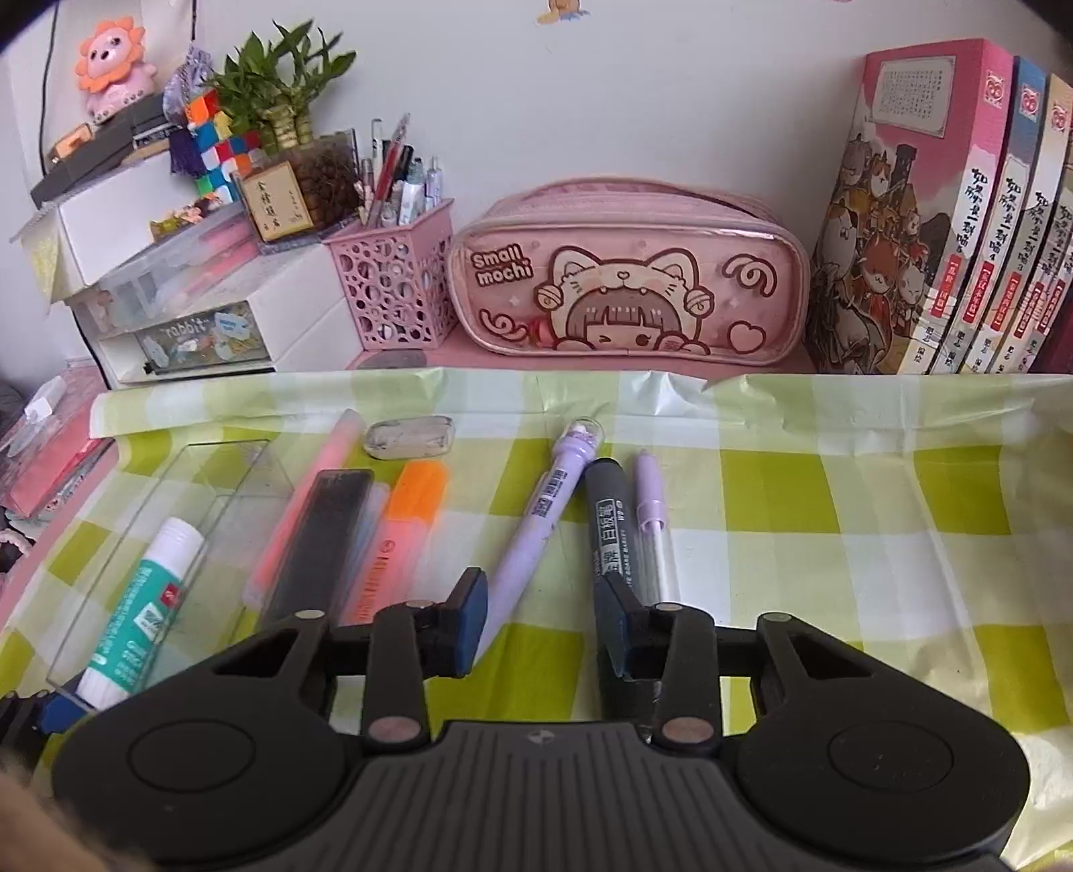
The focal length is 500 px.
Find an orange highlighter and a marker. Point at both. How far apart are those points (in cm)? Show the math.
Orange highlighter: at (415, 501), depth ~ 22.5 cm
Marker: at (575, 449), depth ~ 23.1 cm
Difference in the image plane ~ 7.7 cm
Depth difference = 23.1 - 22.5 = 0.6 cm
Distance = sqrt(difference in the image plane**2 + depth difference**2) = sqrt(7.7**2 + 0.6**2) = 7.7 cm
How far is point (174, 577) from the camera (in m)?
0.19
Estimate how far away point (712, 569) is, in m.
0.19
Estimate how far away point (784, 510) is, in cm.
21.0
